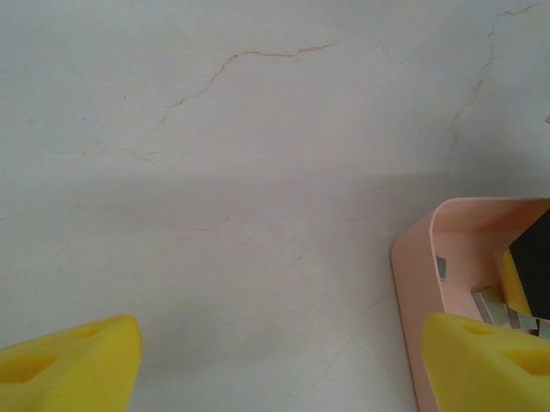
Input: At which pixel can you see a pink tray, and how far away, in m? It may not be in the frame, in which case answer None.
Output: (412, 258), 0.16 meters
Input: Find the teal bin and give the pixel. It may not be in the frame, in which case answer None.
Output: None
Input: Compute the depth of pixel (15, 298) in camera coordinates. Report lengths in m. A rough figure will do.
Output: The camera is 0.14 meters from pixel (15, 298).
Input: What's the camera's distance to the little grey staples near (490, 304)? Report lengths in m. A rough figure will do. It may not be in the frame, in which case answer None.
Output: That's 0.19 meters.
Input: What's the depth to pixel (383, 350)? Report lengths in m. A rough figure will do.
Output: The camera is 0.17 meters from pixel (383, 350).
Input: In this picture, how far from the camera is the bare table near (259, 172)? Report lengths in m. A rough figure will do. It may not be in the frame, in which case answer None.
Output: It's 0.19 meters away.
